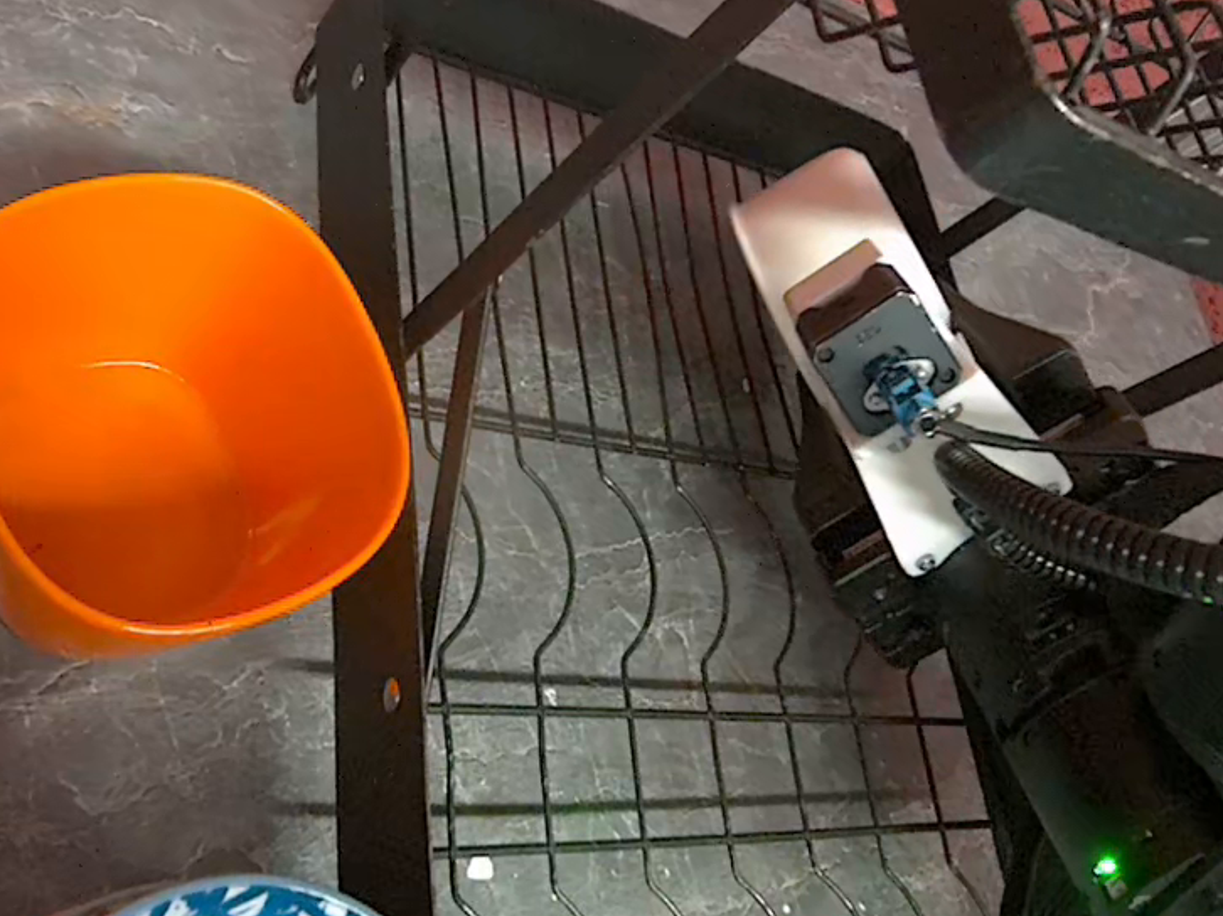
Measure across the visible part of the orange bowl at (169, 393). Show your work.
Physical size ≈ 12.3 cm
Opposite edges: (113, 177), (218, 633)
Size in the image = √((218 - 113)² + (633 - 177)²) = 468 px
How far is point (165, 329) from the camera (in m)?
0.340
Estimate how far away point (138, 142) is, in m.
0.389
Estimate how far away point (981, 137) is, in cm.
17.7
